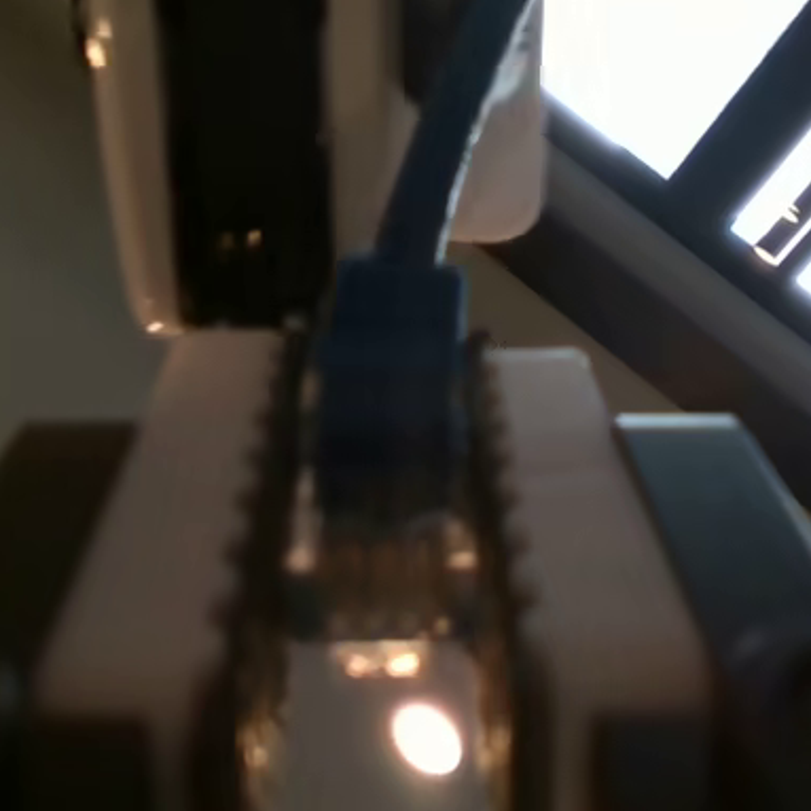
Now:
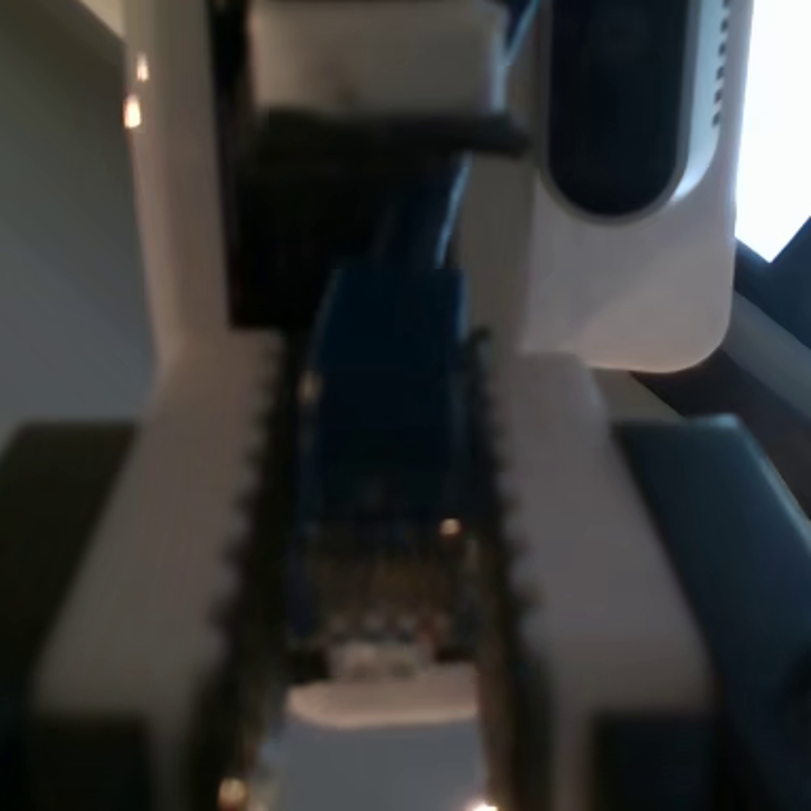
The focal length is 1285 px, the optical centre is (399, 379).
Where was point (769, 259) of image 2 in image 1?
[666, 176]
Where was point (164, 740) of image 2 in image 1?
on the gripper
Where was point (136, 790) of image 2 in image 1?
on the gripper
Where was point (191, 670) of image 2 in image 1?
on the gripper
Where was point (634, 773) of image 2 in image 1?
on the gripper
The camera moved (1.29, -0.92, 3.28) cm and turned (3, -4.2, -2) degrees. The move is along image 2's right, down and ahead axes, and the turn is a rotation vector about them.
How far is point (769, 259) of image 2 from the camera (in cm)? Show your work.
Same point in image 1: (666, 176)
Lens distortion: small
With the camera's turn undone = (666, 176) rotated by (-3, 4.2, 2) degrees = (770, 253)
Parallax in y = 253 − 259 = -6 px, too small to triangulate
Depth by eye ≈ 261.2 cm
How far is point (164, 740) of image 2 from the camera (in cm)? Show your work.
Same point in image 1: it moves with the camera, so can't triangulate
Depth by eye ≈ 7.4 cm
